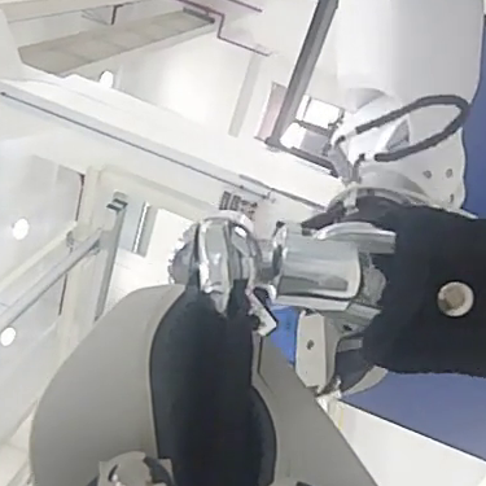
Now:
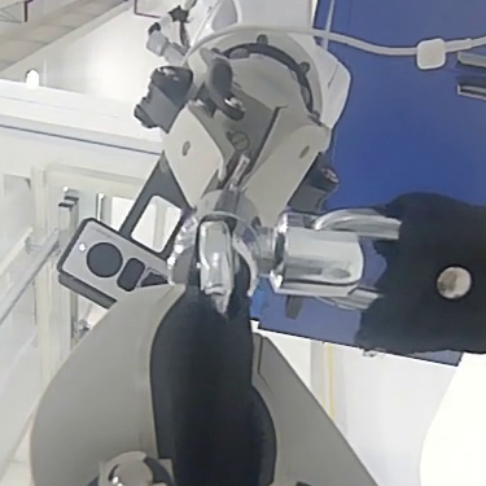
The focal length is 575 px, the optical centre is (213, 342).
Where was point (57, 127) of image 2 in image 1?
[120, 129]
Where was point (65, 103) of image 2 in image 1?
[134, 110]
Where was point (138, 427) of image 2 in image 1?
moved
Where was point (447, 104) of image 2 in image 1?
out of view
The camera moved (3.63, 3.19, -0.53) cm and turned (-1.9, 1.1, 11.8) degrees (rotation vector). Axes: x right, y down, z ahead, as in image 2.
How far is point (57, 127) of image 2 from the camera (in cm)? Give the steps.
Match in image 1: (120, 129)
Lens distortion: small
Corrected for the turn = (120, 129) rotated by (1.9, -1.1, -11.8) degrees = (63, 131)
Shift in x = 63 - 57 = 6 px, too small to triangulate
Depth by eye ≈ 347.9 cm
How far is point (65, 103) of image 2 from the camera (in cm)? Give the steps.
Match in image 1: (134, 110)
Lens distortion: small
Corrected for the turn = (134, 110) rotated by (1.9, -1.1, -11.8) degrees = (73, 109)
Shift in x = 73 - 65 = 8 px, too small to triangulate
Depth by eye ≈ 366.8 cm
